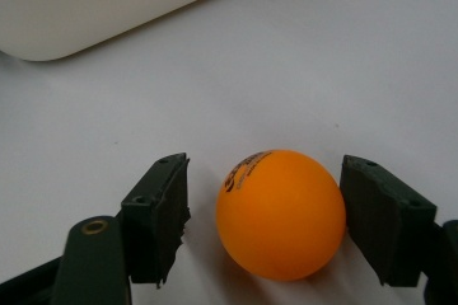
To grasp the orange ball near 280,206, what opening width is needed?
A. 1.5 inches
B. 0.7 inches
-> A
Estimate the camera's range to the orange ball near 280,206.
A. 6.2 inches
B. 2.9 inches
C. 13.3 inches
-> B
